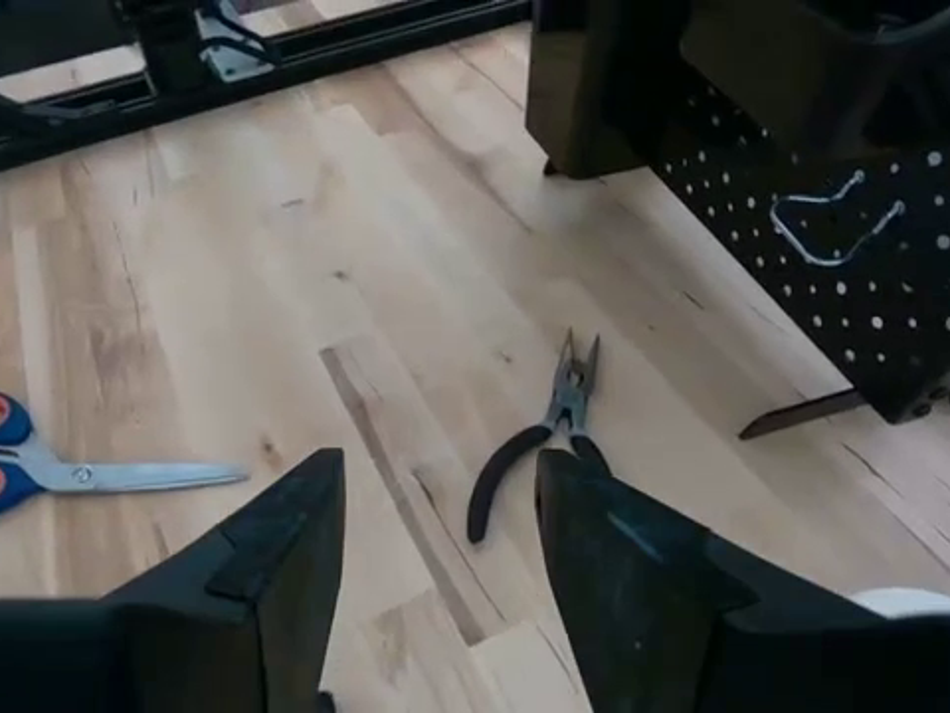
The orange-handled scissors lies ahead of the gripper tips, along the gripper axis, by 22.2 centimetres.
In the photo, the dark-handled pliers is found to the right of the gripper.
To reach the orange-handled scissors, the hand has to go left.
